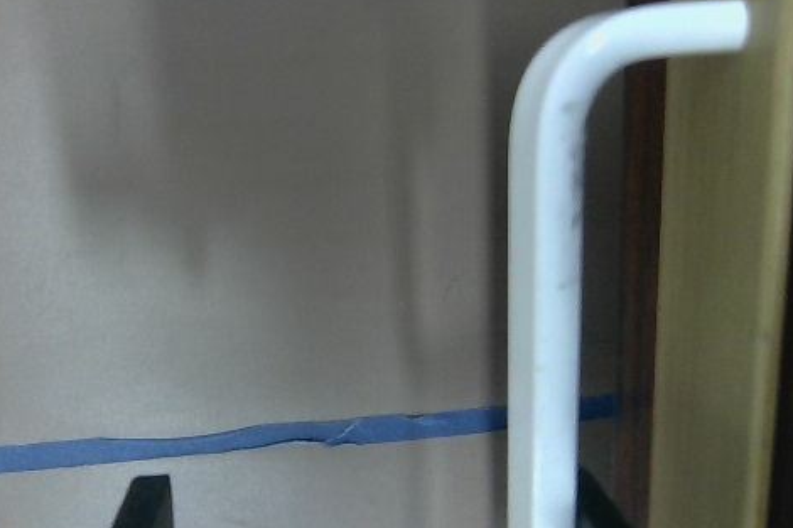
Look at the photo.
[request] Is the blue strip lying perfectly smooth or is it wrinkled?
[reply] Wrinkled in places
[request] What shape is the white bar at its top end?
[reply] It curves over in a rounded bend towards the right.
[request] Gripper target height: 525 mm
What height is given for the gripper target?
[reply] The gripper target height is 525 mm.
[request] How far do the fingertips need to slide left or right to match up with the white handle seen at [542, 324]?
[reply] Right 2.6cm.
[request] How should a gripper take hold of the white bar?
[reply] Close the fingers around its straight upright section, keeping clear of the bend at the top.
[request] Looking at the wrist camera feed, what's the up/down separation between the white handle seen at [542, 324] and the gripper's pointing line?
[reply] Up 4.6cm.
